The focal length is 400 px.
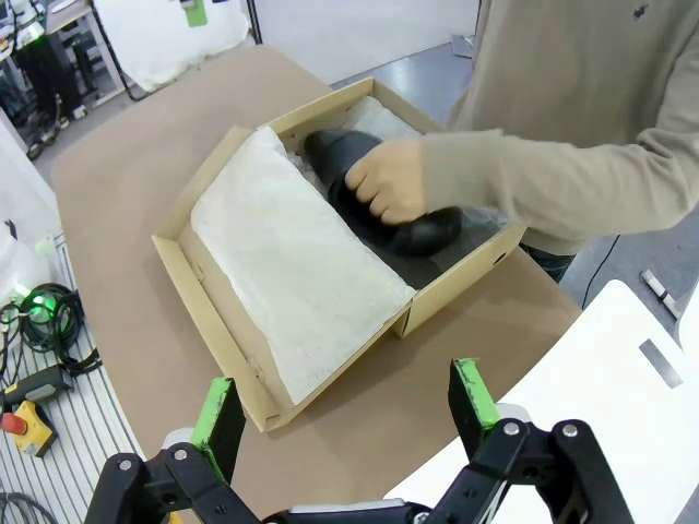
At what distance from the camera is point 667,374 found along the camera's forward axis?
1.143ft

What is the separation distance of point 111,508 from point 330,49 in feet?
9.21

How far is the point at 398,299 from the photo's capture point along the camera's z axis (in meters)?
0.39

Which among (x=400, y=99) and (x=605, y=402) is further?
(x=400, y=99)

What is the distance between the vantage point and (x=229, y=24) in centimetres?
236.5

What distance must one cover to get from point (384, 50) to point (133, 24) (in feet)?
5.45

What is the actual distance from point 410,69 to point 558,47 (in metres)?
2.15

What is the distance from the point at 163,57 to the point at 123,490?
2865 millimetres

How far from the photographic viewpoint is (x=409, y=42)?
2434mm

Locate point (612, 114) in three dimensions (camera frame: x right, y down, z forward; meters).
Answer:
(0.327, -0.196, 0.390)

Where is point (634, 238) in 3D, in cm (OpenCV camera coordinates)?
(136.9, -15.8, 156.2)

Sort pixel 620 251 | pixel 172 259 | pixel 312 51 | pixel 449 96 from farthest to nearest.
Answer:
1. pixel 312 51
2. pixel 449 96
3. pixel 620 251
4. pixel 172 259

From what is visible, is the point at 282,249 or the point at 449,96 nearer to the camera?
the point at 282,249

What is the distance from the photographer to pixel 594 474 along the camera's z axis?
0.233 feet

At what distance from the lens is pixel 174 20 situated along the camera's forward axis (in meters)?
2.03

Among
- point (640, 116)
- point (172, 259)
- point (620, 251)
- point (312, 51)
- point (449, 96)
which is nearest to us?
point (640, 116)

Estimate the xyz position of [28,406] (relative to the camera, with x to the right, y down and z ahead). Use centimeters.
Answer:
(-58.3, 24.6, 51.5)

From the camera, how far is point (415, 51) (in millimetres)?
2380

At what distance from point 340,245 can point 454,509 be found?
14.58 inches

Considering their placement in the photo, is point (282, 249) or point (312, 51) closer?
point (282, 249)

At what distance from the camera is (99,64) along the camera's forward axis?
8.503 ft

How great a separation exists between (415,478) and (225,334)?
0.972 feet

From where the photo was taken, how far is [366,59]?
2.32 m
